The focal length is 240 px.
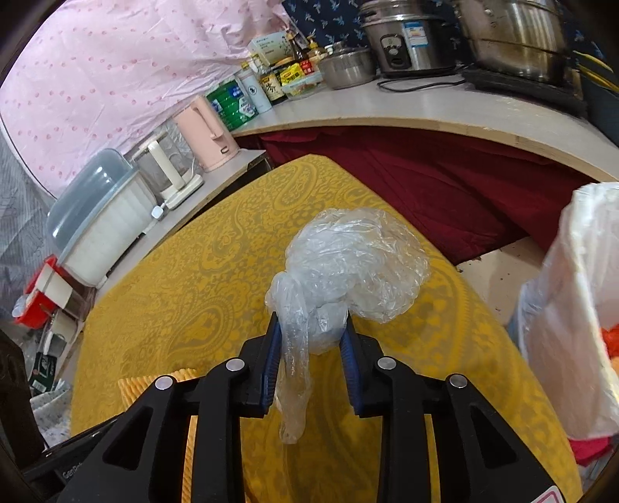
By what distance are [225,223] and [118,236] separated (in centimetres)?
47.8

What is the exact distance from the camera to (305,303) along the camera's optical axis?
11.0cm

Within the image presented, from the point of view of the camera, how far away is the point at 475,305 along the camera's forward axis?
13.2 centimetres

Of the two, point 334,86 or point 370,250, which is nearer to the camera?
point 370,250

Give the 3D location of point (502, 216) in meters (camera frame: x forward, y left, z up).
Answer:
(0.376, -0.397, 0.090)

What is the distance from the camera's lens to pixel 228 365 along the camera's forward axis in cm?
7.5

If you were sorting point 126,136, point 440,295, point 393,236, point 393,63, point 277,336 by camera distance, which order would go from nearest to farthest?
1. point 277,336
2. point 393,236
3. point 440,295
4. point 393,63
5. point 126,136

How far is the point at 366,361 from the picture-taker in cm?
8.0

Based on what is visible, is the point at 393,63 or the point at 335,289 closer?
the point at 335,289

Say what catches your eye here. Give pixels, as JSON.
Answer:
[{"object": "white trash bag", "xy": [573, 310]}, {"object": "crumpled clear plastic bag", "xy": [360, 263]}]

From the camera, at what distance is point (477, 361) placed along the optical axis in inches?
4.26

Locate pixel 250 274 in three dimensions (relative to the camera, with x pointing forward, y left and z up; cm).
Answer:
(24.0, 6.2, -1.4)

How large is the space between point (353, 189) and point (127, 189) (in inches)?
24.34

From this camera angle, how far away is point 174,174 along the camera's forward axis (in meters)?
0.572

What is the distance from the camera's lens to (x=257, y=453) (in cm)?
11.9

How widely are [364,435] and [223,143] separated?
0.795 m

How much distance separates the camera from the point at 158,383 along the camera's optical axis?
61 millimetres

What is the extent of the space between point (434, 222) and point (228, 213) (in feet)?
1.578
